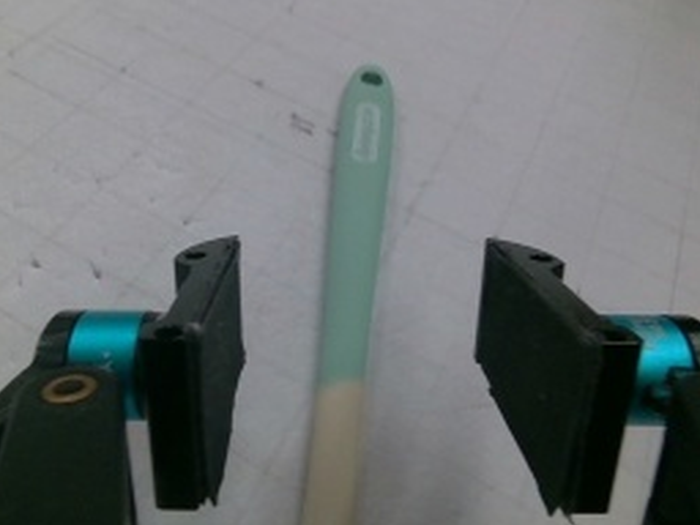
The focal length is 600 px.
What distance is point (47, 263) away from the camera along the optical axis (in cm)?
13.3

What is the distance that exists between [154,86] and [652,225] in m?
0.152

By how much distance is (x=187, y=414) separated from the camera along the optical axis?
0.072 m

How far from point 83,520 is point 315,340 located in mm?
89

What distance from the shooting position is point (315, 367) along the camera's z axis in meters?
0.132

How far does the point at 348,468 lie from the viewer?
4.66 inches

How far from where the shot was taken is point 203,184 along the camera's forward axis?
15.4 centimetres

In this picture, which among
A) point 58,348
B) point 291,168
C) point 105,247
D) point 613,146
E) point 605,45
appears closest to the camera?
point 58,348

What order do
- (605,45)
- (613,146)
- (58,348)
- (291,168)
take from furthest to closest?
1. (605,45)
2. (613,146)
3. (291,168)
4. (58,348)

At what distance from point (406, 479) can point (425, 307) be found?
42 mm

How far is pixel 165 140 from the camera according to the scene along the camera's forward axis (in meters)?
0.160

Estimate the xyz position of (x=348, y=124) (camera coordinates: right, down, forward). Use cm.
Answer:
(-0.1, -4.0, 17.1)

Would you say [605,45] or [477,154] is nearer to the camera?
[477,154]

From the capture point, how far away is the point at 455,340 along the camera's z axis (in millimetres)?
143

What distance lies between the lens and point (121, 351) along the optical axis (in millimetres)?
76

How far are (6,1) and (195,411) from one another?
0.174 metres

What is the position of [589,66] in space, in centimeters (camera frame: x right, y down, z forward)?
(8.5, -7.0, 21.9)

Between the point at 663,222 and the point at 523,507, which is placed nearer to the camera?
the point at 523,507

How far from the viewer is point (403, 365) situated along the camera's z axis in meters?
0.137

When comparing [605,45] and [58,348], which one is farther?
[605,45]

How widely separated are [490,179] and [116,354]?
5.06 inches

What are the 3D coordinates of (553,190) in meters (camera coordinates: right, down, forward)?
(0.059, -0.021, 0.179)

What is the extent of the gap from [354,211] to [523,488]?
7.4cm
